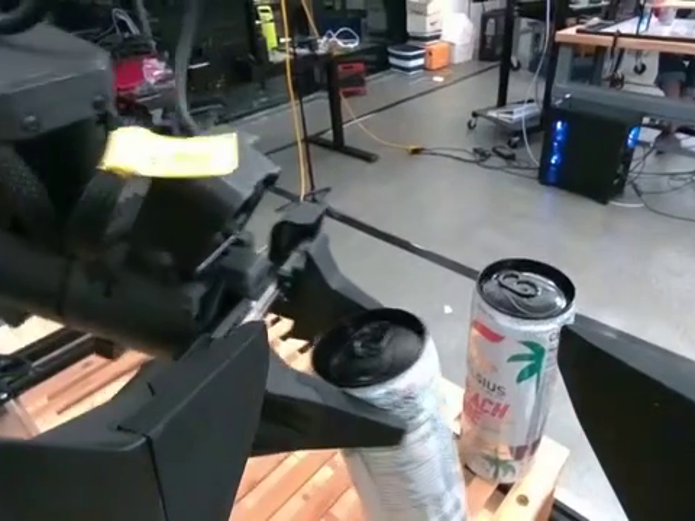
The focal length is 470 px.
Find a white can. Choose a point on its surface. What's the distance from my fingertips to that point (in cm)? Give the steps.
Where the fingertips would meet: at (426, 340), depth ≈ 10.9 cm
White can: at (517, 369), depth ≈ 26.1 cm
Forward = object depth − fingertip depth = 26.1 − 10.9 = 15.2 cm
Right of the fingertips ≈ 6.5 cm
Down from the fingertips ≈ 4.3 cm
Distance = √(forward² + right² + down²) = √(15.2² + 6.5² + 4.3²) = 17.1 cm
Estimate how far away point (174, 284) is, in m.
0.200
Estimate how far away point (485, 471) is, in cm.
32.7
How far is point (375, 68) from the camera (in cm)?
519.8
